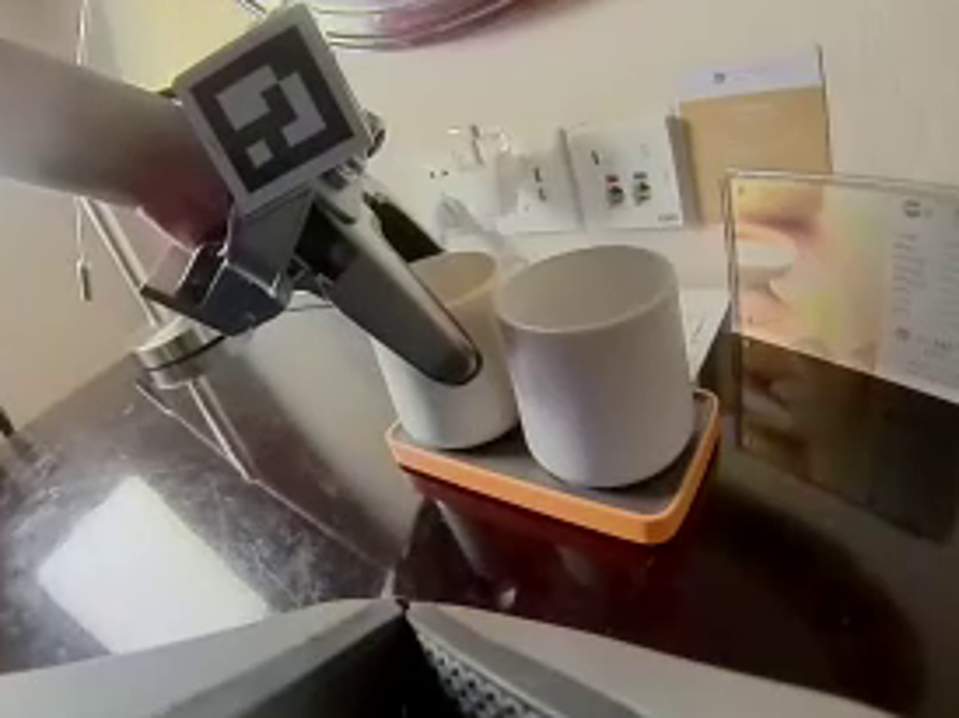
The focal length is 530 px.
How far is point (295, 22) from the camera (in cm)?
18.7
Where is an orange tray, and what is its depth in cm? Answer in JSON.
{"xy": [498, 471], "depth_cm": 27.5}
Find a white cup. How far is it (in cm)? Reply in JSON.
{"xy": [586, 373], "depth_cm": 20.3}
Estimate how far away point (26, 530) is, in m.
0.408
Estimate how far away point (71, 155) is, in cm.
19.5
